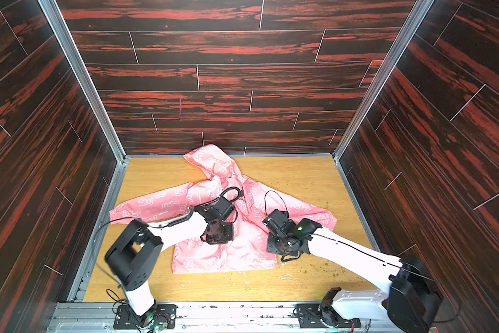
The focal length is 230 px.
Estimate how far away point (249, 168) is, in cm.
117.6
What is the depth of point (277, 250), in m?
0.739
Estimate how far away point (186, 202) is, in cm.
100.4
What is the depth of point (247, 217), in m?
0.981
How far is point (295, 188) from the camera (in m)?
1.099
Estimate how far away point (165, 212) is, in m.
0.985
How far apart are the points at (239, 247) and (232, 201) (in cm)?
21.4
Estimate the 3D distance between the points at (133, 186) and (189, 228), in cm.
64.9
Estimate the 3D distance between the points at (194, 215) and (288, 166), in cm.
71.6
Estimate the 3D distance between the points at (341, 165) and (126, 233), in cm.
117.5
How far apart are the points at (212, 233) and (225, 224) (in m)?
0.132
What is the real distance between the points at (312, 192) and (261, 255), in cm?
42.9
